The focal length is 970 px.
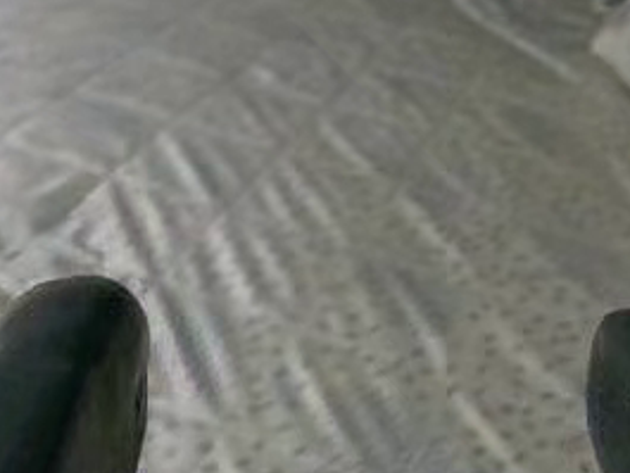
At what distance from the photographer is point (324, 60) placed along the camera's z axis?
0.908 meters

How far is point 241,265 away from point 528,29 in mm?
519

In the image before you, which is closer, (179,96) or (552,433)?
(552,433)

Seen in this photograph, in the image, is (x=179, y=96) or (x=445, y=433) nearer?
(x=445, y=433)

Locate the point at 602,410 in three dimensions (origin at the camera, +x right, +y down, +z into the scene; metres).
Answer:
(0.031, 0.019, 0.104)

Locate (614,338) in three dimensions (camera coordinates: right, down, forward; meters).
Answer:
(0.032, 0.011, 0.102)

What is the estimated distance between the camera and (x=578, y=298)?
2.164 ft

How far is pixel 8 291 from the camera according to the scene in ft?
1.988

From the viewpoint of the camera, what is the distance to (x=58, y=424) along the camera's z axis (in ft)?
0.239

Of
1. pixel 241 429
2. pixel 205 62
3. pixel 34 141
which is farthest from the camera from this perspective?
pixel 205 62

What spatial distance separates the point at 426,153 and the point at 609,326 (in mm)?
697

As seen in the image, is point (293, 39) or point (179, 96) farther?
point (293, 39)

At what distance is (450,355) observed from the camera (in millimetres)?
598

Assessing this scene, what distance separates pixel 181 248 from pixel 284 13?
40.7 cm

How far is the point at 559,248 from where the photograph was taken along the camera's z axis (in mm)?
708

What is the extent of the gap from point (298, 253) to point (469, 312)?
124 millimetres

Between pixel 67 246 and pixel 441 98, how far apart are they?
15.08 inches

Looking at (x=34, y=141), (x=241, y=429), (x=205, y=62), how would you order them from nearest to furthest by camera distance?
(x=241, y=429)
(x=34, y=141)
(x=205, y=62)

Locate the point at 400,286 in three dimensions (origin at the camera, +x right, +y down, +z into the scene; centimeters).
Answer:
(5.8, 3.5, 65.0)

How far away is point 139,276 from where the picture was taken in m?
0.628

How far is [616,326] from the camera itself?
102mm

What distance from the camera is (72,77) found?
32.74 inches

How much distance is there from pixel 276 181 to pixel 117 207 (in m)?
0.124
